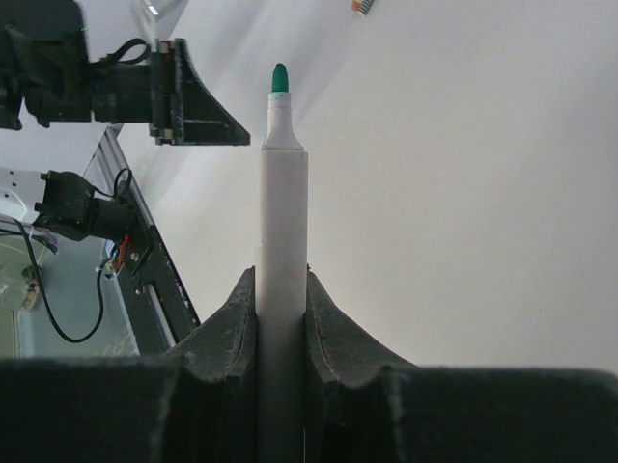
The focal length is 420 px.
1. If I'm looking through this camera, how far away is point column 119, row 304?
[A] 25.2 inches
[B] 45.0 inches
[A]
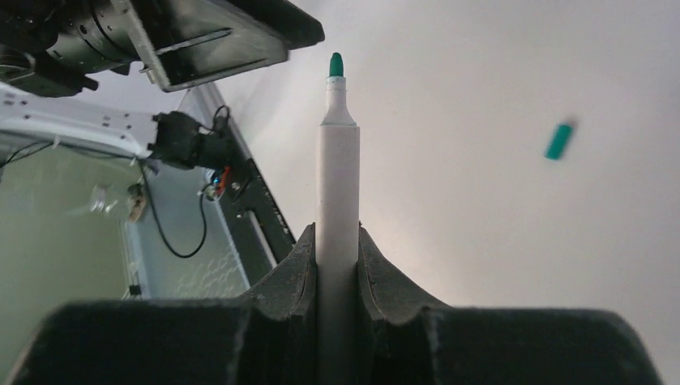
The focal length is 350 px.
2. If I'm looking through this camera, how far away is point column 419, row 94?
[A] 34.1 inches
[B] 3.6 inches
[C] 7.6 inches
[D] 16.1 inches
[D]
